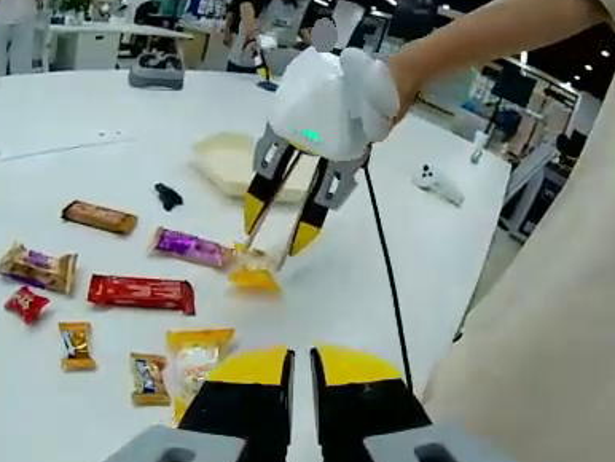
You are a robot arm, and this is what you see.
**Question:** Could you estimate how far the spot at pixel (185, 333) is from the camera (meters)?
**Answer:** The camera is 0.244 m from the spot at pixel (185, 333).

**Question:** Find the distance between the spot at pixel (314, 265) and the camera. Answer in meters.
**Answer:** Estimated at 0.391 m.

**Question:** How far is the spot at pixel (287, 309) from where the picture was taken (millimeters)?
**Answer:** It's 321 mm away.

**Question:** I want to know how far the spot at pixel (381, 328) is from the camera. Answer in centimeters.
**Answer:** I'd estimate 33.4 cm.

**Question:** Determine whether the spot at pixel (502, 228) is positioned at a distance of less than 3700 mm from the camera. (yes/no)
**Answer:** Yes

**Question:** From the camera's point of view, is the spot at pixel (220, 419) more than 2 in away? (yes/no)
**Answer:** Yes

